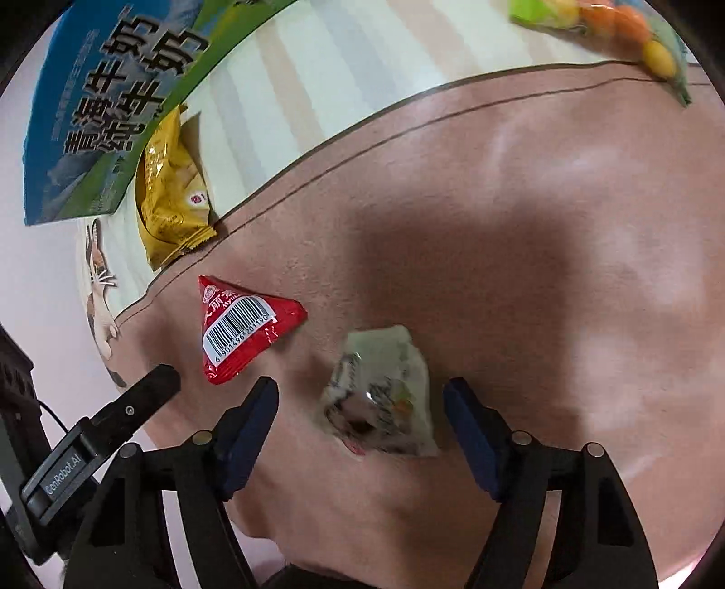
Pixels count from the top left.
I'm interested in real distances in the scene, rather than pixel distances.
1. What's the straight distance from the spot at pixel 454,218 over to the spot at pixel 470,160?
24 millimetres
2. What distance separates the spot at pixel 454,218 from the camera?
97 millimetres
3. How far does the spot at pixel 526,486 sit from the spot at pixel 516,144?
108 millimetres
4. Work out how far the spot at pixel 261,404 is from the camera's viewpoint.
94 millimetres
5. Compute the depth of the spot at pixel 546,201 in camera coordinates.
79 millimetres
